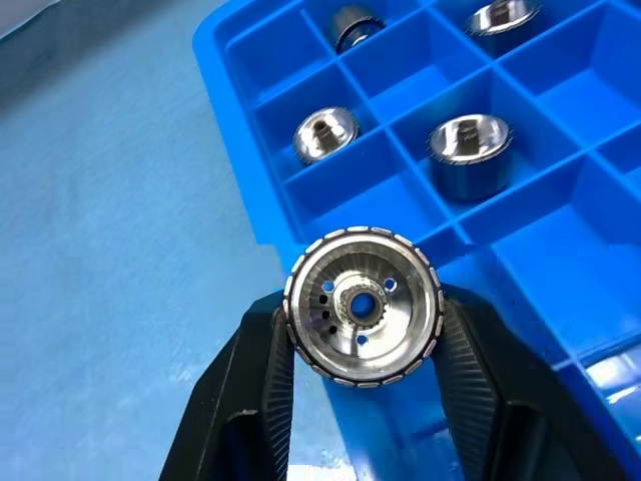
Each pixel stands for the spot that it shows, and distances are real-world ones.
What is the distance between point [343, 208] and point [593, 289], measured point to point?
0.111 m
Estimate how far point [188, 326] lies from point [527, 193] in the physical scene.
0.174 m
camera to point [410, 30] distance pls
0.200 m
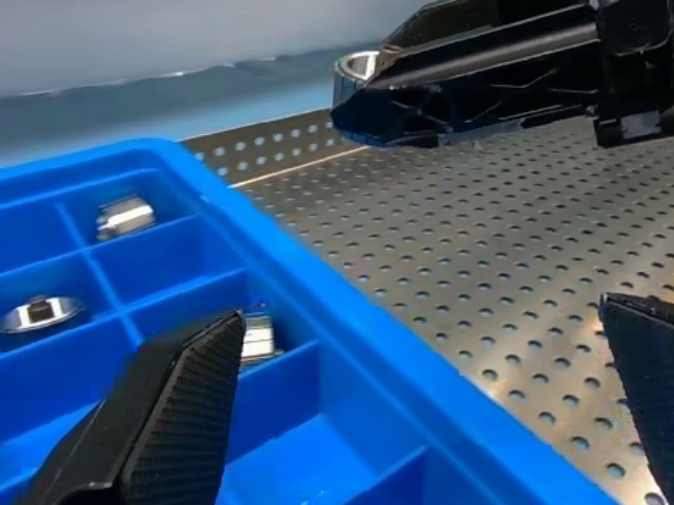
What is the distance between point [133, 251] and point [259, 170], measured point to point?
0.167 m
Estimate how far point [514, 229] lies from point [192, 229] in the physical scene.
0.190 m
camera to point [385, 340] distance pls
0.170 m
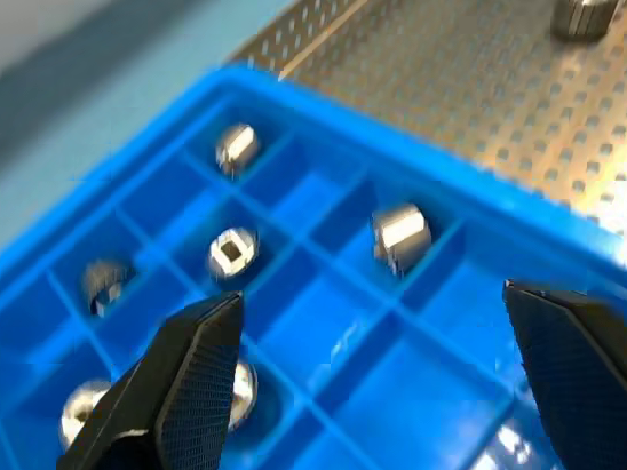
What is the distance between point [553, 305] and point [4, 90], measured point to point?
0.540 m
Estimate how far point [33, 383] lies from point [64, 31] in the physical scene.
0.423 m
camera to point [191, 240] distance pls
0.242 m
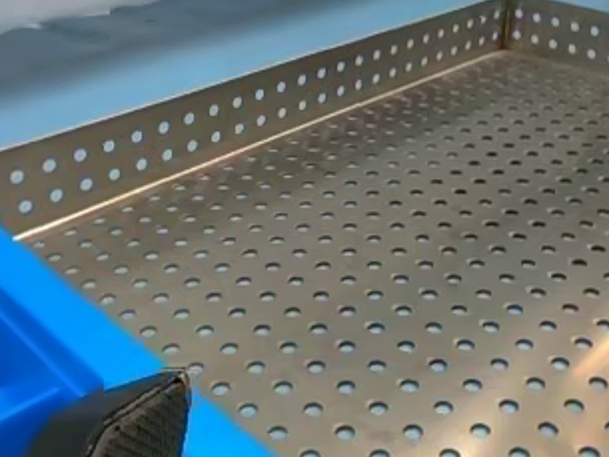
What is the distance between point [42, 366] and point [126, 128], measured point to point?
0.192 m
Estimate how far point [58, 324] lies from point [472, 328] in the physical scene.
0.149 m
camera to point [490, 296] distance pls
0.299 m
